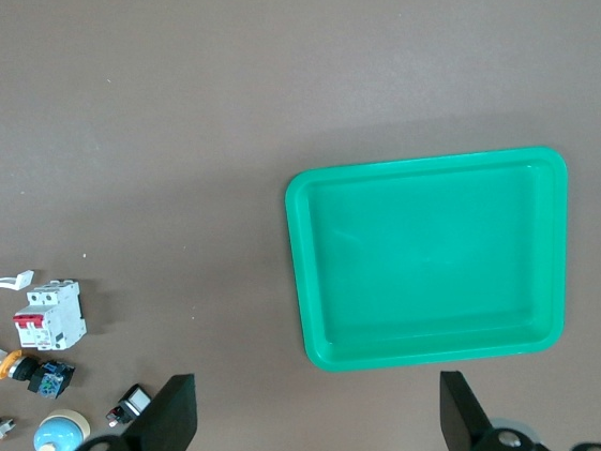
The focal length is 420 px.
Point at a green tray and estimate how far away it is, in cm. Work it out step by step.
Position in the image: (429, 260)
Edge pixels: (295, 273), (565, 247)
Span in pixels = √((565 - 295)² + (273 - 247)²) = 271 px
Physical span ≈ 33.4 cm
Distance = focal length × physical span / span in pixels = 420 × 33.4 / 271 = 51.8 cm
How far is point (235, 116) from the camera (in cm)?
49.0
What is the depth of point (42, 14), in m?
0.463
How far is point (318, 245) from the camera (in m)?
0.528
